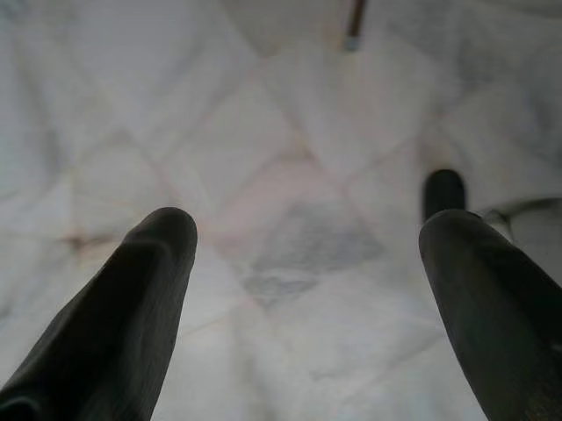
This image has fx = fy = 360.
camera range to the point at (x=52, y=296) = 68 cm
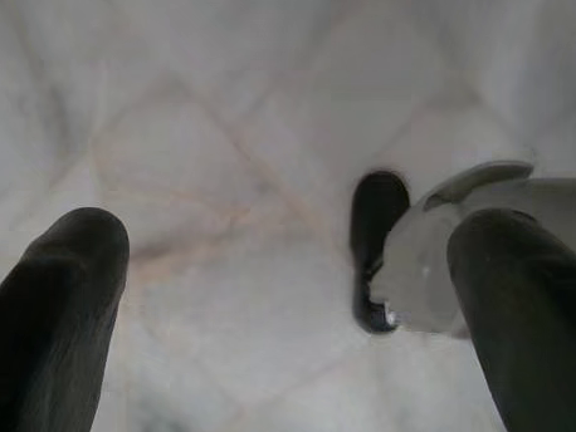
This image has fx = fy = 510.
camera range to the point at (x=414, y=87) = 58 cm
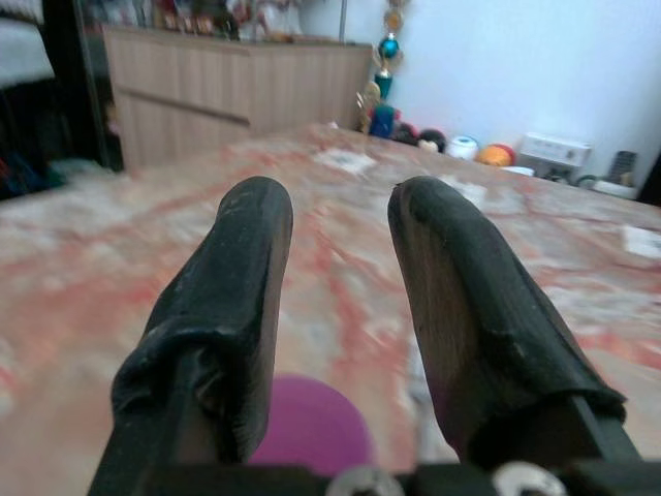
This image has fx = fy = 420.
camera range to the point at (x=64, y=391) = 28 cm
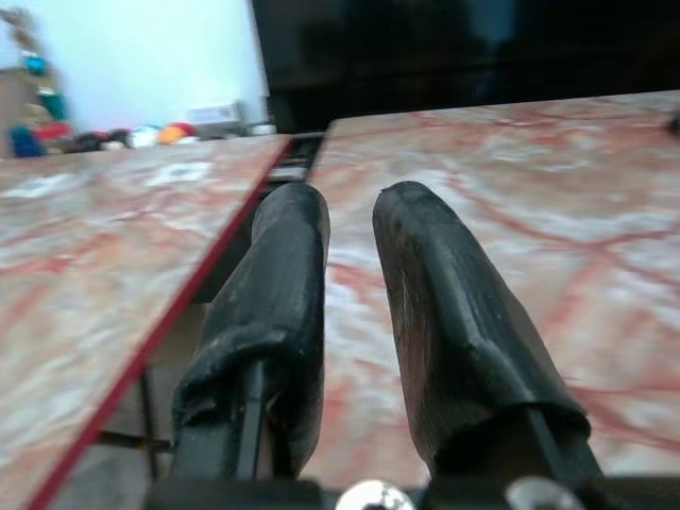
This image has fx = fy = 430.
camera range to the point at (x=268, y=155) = 81 cm
